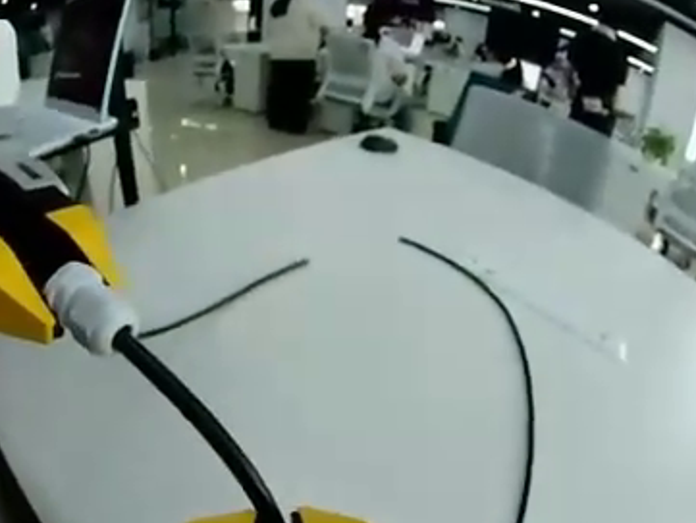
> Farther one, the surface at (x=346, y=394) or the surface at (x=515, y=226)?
the surface at (x=515, y=226)
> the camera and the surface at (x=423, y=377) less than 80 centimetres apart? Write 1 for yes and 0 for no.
1
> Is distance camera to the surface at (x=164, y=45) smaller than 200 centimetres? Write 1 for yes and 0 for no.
0
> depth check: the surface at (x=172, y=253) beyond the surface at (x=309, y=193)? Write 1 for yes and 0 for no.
0
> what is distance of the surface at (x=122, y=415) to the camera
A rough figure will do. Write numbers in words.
twenty-nine centimetres
